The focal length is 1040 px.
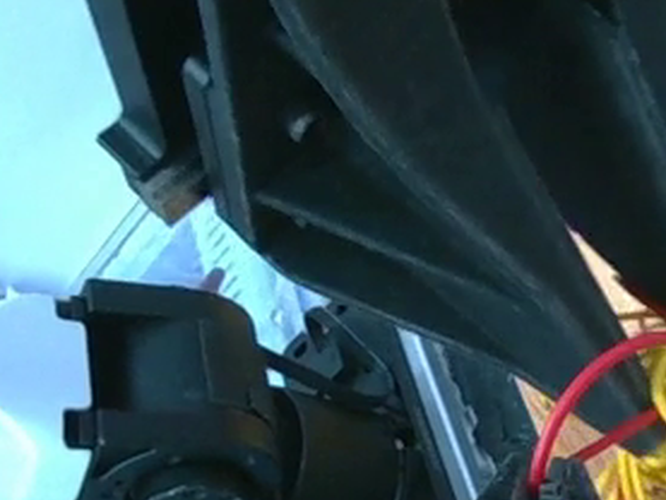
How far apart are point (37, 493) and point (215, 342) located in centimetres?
7.5

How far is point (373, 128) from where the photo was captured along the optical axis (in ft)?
0.434

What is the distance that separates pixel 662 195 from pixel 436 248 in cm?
3.7

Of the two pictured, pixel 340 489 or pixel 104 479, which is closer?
pixel 104 479

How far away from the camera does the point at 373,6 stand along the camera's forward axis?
4.83 inches

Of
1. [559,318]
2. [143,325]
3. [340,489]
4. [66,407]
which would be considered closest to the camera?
[559,318]

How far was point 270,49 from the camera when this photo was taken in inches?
5.66

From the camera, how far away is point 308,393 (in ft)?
1.496

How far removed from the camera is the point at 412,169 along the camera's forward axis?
0.138 m

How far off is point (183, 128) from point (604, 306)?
2.84 inches

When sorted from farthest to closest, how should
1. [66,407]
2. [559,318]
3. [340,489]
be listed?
[340,489], [66,407], [559,318]

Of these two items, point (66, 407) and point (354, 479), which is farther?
point (354, 479)

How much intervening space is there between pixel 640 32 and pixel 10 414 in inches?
9.91

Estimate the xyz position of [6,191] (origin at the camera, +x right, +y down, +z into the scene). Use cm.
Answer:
(-19.6, -3.4, 71.7)

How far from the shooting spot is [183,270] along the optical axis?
2.172 feet

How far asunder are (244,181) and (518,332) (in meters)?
0.050

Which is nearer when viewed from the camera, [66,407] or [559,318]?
[559,318]

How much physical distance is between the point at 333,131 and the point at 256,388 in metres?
0.230

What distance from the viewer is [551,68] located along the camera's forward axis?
16.2 cm

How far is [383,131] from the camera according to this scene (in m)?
0.133

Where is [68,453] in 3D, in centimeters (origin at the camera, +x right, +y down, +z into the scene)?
(-7.9, 6.4, 34.4)

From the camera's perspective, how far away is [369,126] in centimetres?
13.2

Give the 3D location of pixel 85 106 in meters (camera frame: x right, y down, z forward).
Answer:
(-0.141, -0.084, 0.682)
